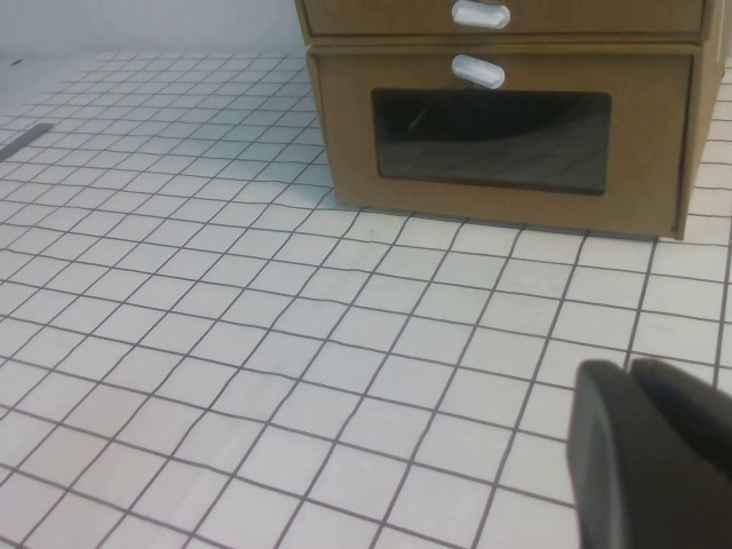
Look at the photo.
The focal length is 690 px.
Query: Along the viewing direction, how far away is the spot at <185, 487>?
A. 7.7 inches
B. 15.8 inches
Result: B.
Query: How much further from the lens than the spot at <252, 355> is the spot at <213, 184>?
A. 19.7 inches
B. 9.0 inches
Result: B.
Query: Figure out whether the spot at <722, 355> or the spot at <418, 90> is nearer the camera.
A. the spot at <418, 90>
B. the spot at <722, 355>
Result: B.
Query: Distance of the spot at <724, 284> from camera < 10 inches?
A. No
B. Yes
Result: A.
